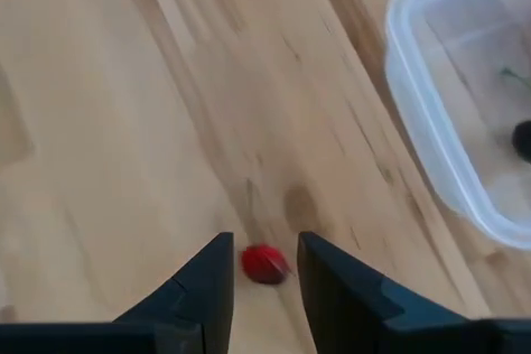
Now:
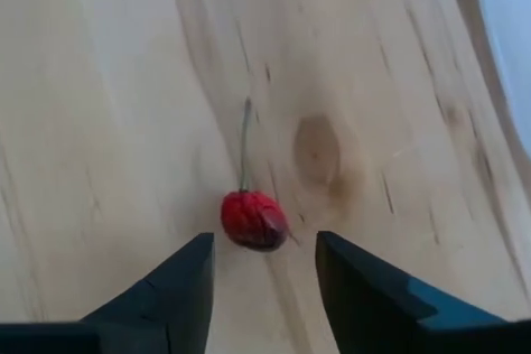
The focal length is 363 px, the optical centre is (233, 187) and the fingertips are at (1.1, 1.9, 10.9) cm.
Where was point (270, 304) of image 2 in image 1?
[283, 321]
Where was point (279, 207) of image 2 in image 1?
[280, 253]
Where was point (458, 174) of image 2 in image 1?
[399, 215]
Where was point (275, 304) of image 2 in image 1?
[286, 321]
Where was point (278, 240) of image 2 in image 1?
[283, 278]
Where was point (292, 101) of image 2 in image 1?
[280, 177]
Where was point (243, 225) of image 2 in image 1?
[259, 270]
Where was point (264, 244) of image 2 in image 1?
[275, 282]
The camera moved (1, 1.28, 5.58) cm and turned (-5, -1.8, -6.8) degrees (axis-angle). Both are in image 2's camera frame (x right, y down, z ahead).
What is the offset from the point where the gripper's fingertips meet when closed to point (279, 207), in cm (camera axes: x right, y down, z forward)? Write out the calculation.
In image 1: (280, 253)
Lens distortion: small
Without the rotation = (280, 253) rotated by (5, 1.8, 6.8) degrees = (285, 227)
Shift in y = 227 - 207 = 20 px
Pixels from centre = 227 - 187 = 40 px
Depth = (focal length * move down - pixels from centre * move ahead) / shift = (363 * 1.28 - 40 * 5.58) / 20 = (464.64 - 223.2) / 20 = 241.44 / 20 = 12.1 cm
Right of the camera = (x - centre x) * depth / focal length = (279 - 233) * 12.1 / 363 = 1.5 cm
Down from the camera = (y - centre y) * depth / focal length = (207 - 187) * 12.1 / 363 = 0.7 cm
Offset = (right, down, depth) - fingertips = (1.5, 0.7, 12.1) - (1.1, 1.9, 10.9) = (0.4, -1.2, 1.2) cm
Between the fingers? no
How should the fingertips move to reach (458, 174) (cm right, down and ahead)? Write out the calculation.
In image 1: (399, 215)
Lens distortion: small
Without the rotation = (399, 215) rotated by (5, 1.8, 6.8) degrees = (409, 204)
Shift in x = 409 - 458 = -49 px
Pixels from centre = 409 - 233 = 176 px
Depth = (focal length * move right - pixels from centre * move ahead) / shift = (363 * 1 - 176 * 5.58) / (-49) = (363 - 982.08) / (-49) = -619.08 / (-49) = 12.6 cm
Right of the camera = (x - centre x) * depth / focal length = (458 - 233) * 12.6 / 363 = 7.8 cm
Down from the camera = (y - centre y) * depth / focal length = (174 - 187) * 12.6 / 363 = -0.5 cm
Offset = (right, down, depth) - fingertips = (7.8, -0.5, 12.6) - (1.1, 1.9, 10.9) = (6.7, -2.4, 1.7) cm
Between the fingers? no
